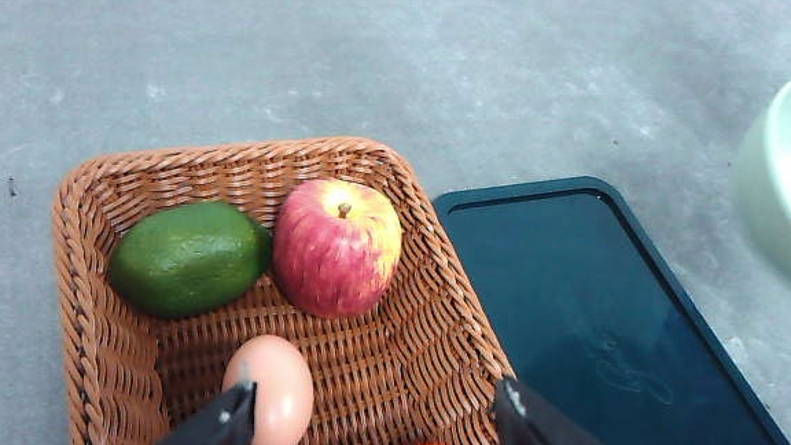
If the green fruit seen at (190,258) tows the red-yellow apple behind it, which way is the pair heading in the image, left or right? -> left
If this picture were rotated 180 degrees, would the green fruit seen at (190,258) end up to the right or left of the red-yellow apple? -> right
